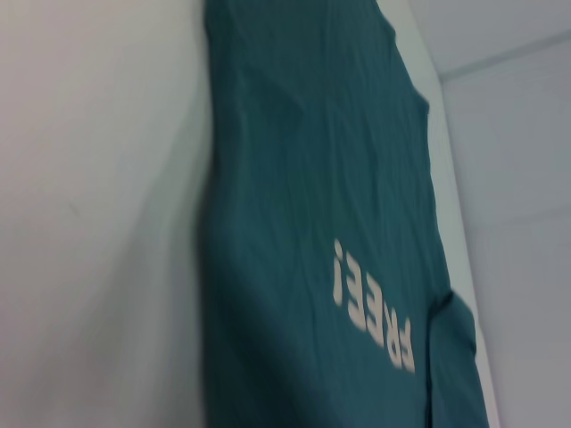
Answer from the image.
**Guess how far the point at [104, 361] is from the lens. In m, please. Just the number.**
0.175

**If I'm looking through this camera, how far away is the point at [443, 283], in m? Just the number.**
0.655

**Give the depth of the point at [116, 124] relative to the camera. In m, please. Just the number.**
0.208

**Range to the point at [542, 135], in m? Just the number.**
1.007

**Between the point at [333, 269] and the point at [116, 124], what's the distance, in m? Just the number.**
0.197

**Estimate the camera's range to the point at [82, 136]. In m, please. Just the number.**
0.190

**Which of the point at [333, 269] and the point at [227, 250] is the camera farther from?**
point at [333, 269]

**If you stretched a string from the point at [82, 136] straight to the point at [227, 250], how long would it be, in m? Just the number.**
0.081

